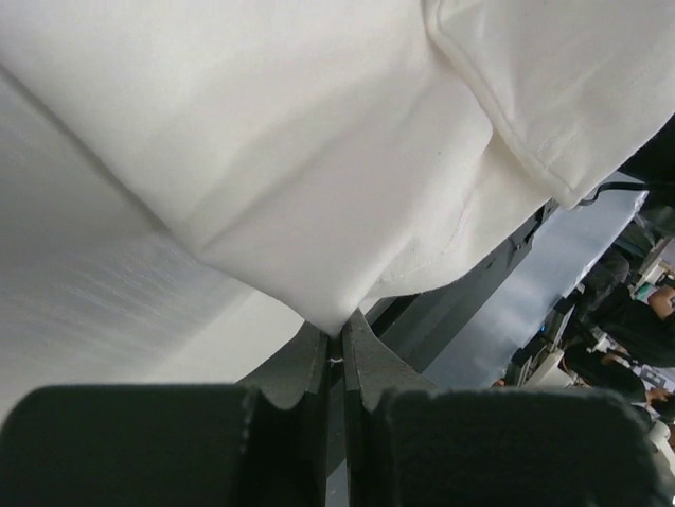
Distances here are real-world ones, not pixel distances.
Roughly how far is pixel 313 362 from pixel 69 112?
77 millimetres

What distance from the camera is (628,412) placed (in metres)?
0.035

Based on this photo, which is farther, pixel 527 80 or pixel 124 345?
pixel 527 80

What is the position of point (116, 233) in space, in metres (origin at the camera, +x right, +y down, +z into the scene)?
(-0.062, -0.005, 0.118)

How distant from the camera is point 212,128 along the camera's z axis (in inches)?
4.68

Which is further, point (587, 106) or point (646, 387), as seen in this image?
point (646, 387)

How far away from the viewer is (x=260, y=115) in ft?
0.417

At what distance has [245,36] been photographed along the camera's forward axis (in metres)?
0.110

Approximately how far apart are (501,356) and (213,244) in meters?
0.621

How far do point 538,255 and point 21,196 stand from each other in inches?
18.79

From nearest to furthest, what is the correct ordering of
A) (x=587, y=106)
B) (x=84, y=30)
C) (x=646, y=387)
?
(x=84, y=30) → (x=587, y=106) → (x=646, y=387)

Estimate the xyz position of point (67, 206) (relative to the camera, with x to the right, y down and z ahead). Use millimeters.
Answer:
(-68, -12, 106)

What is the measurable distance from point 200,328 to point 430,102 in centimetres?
12.4

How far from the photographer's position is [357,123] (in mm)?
151

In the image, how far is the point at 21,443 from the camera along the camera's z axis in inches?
1.31

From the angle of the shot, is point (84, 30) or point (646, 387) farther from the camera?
point (646, 387)

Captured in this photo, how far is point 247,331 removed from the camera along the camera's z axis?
0.601ft

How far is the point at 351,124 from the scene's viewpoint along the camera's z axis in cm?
14.9

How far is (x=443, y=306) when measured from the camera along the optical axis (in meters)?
0.343

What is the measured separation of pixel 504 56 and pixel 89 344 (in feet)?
0.588

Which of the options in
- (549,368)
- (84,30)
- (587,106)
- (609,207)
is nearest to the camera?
(84,30)

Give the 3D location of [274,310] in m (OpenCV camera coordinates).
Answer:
(-0.029, 0.026, 0.191)

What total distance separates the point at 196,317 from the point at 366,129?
0.304 feet
